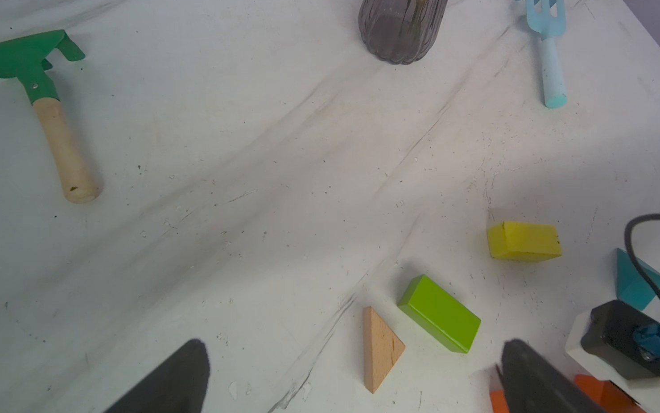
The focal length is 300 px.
Who is nearer to the camera, the spot at pixel [82, 335] or the spot at pixel [537, 198]?
=> spot at pixel [82, 335]
How far is the spot at pixel [304, 215] from me, looking through this camera, in cm?
=> 29.7
What's the distance between the spot at pixel [304, 215] and the spot at pixel [128, 364], in cm?
=> 16.9
